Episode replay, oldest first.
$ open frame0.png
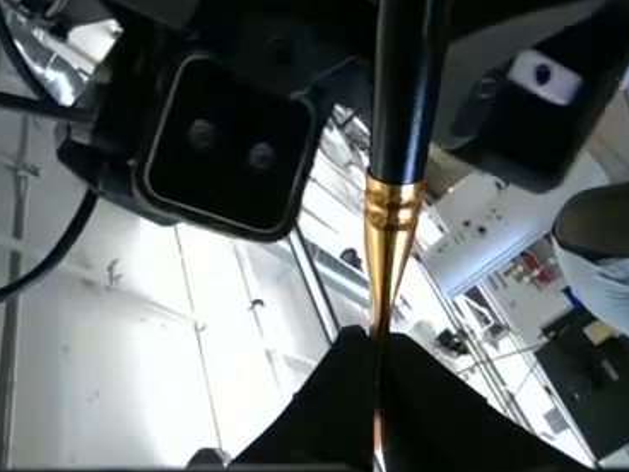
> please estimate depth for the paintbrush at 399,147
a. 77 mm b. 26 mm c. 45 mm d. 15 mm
a
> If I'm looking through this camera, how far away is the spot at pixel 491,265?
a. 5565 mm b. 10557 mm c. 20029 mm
a
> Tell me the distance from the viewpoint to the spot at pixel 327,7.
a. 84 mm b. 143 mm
b
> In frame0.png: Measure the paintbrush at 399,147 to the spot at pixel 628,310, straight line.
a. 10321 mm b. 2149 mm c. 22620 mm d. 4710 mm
b
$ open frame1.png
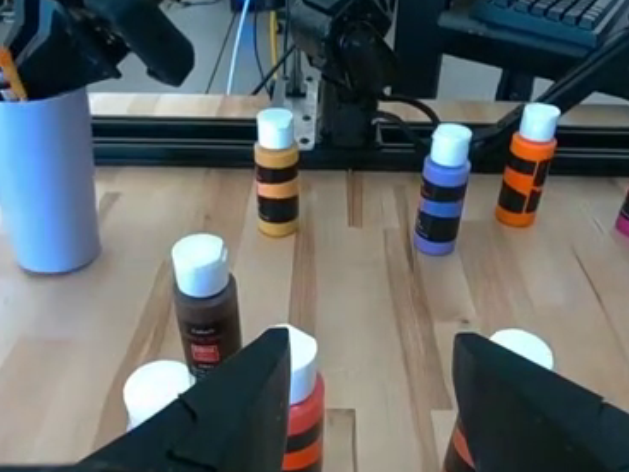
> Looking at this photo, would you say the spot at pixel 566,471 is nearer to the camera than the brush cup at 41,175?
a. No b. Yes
b
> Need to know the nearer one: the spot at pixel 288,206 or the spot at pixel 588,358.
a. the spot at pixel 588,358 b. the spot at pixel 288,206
a
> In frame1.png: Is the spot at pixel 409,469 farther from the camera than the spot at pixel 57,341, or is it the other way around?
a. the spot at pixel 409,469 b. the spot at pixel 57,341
b
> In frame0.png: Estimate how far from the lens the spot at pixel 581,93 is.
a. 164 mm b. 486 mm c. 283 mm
a
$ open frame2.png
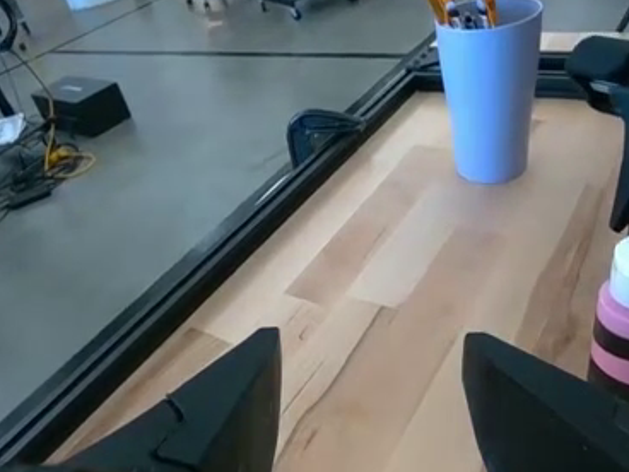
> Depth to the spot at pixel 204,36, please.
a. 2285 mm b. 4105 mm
b
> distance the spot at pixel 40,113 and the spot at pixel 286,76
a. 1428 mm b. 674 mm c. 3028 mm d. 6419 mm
a
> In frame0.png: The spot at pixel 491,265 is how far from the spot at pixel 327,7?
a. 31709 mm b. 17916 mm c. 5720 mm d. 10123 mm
c
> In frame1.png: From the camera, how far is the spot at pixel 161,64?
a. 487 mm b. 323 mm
b
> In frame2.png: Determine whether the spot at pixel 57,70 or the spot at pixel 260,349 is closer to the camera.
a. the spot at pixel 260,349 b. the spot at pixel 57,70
a
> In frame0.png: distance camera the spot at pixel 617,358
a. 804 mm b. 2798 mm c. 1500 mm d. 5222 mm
b
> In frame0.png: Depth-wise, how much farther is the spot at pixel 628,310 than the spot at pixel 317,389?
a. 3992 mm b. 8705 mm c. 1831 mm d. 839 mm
c
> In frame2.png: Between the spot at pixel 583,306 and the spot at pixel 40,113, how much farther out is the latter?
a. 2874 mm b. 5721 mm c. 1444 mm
a
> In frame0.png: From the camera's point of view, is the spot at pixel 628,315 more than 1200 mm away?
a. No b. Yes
b
